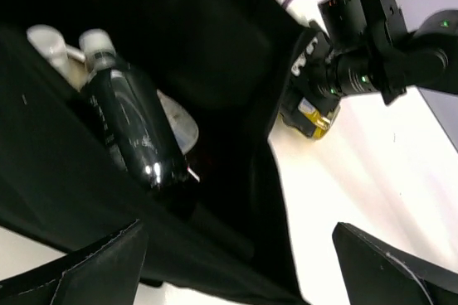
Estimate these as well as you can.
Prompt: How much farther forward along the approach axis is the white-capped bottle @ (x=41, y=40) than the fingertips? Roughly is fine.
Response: about 19 centimeters

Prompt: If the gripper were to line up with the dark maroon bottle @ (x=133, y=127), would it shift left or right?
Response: left

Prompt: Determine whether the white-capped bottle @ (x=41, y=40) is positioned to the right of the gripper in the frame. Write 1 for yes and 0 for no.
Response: 0

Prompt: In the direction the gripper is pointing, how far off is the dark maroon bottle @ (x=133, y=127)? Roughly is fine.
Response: about 14 centimeters

